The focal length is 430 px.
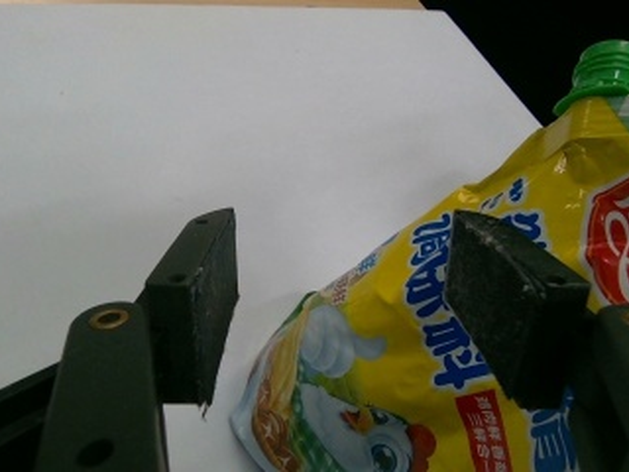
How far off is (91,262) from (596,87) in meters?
0.213

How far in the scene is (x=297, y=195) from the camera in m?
0.295

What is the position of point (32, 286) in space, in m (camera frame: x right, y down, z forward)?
(-0.127, 0.023, 0.186)

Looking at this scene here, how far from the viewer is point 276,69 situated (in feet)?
1.156

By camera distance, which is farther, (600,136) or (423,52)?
(423,52)

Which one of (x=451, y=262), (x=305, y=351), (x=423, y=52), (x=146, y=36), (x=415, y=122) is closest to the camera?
(x=451, y=262)

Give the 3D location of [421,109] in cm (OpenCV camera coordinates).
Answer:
(10.8, -12.9, 43.7)

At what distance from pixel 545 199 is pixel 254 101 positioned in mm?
244

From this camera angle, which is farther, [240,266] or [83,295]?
[240,266]

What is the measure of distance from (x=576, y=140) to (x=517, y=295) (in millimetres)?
69

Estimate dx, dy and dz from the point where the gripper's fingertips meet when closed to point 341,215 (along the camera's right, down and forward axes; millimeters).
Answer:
(12, -17, 195)

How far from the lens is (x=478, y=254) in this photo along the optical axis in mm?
90

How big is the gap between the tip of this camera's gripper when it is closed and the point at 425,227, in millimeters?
59

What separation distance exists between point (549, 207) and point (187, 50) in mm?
281

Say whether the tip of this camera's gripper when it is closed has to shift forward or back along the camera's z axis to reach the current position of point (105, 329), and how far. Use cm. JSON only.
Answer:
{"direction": "back", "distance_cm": 4.6}

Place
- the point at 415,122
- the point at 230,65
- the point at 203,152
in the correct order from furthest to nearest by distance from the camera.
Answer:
the point at 415,122
the point at 230,65
the point at 203,152

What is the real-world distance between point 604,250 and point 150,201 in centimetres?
21.0

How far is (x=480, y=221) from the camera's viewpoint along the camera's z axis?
3.83 inches

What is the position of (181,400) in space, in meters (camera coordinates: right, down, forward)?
(-0.024, 0.030, 0.076)

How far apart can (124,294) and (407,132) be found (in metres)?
0.296

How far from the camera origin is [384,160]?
0.363 metres

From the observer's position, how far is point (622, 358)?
0.060 metres

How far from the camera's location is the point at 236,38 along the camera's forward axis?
1.137 ft

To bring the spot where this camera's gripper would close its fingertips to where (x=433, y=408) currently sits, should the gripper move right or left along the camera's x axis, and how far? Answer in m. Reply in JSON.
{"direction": "right", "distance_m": 0.030}

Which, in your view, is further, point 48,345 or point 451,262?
point 48,345

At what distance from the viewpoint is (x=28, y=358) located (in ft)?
0.565

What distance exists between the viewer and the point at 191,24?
32.8 cm
